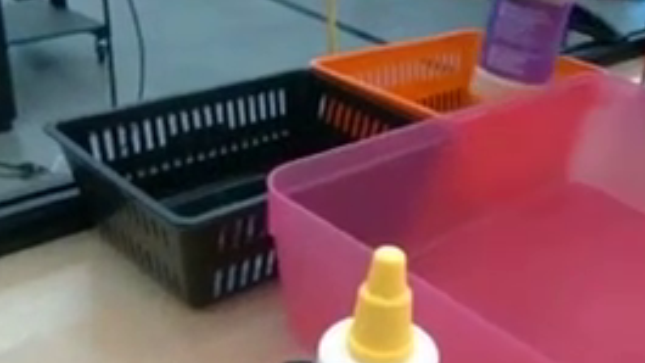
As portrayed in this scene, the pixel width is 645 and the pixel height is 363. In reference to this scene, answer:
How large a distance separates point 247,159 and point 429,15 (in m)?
3.473

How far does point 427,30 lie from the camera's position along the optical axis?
3587mm

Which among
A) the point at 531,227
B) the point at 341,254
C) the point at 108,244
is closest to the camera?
the point at 341,254

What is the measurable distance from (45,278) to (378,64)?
235mm

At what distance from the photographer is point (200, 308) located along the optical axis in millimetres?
342

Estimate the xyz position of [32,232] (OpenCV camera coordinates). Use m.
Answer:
(-0.132, 0.024, 0.379)

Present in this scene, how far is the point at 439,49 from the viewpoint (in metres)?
0.525

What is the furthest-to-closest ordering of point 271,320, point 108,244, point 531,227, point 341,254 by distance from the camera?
point 531,227, point 108,244, point 271,320, point 341,254

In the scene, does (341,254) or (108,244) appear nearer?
(341,254)

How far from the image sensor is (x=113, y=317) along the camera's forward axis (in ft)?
1.098

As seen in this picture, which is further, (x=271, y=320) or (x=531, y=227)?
(x=531, y=227)

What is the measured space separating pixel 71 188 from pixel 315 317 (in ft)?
0.498

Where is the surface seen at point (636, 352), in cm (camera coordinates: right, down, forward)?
(13.8, 7.5, 32.8)

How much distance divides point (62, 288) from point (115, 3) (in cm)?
335.1

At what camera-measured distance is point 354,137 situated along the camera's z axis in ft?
1.432

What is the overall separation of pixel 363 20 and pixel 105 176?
337.1 cm

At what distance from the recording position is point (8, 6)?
9.457 feet

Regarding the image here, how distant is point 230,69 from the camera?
9.652ft

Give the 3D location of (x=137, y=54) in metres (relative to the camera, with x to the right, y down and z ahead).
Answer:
(-0.662, -0.454, 3.020)

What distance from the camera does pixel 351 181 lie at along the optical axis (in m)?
0.344

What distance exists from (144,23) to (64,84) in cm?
70.6

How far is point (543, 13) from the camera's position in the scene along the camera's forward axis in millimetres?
442
